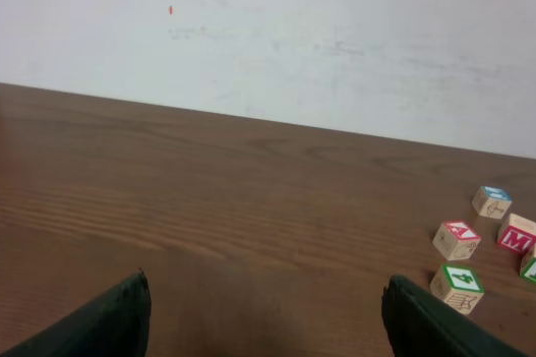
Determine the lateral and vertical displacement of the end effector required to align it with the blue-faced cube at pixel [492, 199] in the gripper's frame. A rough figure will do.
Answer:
To line the gripper up with the blue-faced cube at pixel [492, 199] in its own frame, it should move 29 centimetres right and 14 centimetres down.
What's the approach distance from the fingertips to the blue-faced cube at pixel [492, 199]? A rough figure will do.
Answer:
Only counting the approach direction, the blue-faced cube at pixel [492, 199] is forward of the fingertip plane by 29 centimetres.
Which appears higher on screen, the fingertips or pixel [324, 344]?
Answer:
The fingertips are higher in the image.
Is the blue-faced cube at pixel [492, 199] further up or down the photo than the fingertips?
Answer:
The blue-faced cube at pixel [492, 199] is further up in the photo.
